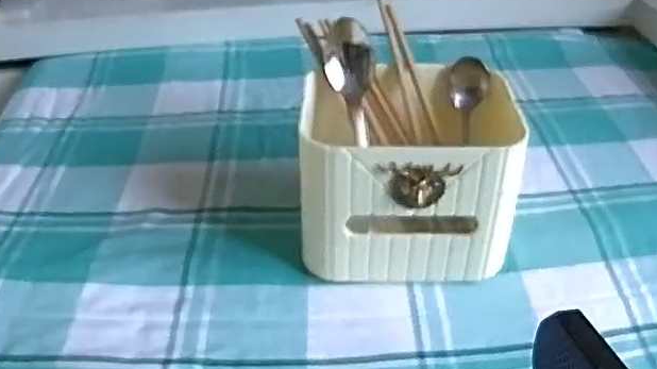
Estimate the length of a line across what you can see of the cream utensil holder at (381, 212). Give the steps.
True span: about 15.7 cm
Edge pixels: (300, 172), (521, 172)
Span in pixels = 521 - 300 = 221 px
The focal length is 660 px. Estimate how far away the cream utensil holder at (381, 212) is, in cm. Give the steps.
Depth = focal length * true span / span in pixels = 660 * 15.7 / 221 = 46.9 cm
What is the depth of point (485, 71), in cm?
51.7
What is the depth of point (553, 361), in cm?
9.7
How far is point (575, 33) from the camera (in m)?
0.859
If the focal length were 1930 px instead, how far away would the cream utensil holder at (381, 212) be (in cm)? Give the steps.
Depth = focal length * true span / span in pixels = 1930 * 15.7 / 221 = 137.1 cm
